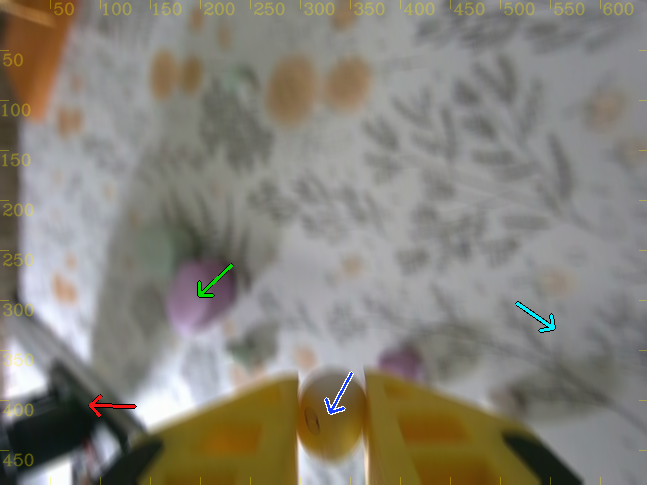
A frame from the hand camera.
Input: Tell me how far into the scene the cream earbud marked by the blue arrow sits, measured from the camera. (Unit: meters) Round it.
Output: The depth is 0.08 m.
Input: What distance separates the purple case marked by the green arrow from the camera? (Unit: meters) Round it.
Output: That's 0.26 m.
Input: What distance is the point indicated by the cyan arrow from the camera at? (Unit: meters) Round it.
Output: The point indicated by the cyan arrow sits about 0.16 m away.
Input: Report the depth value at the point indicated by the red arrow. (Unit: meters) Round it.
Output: Approximately 0.45 m.
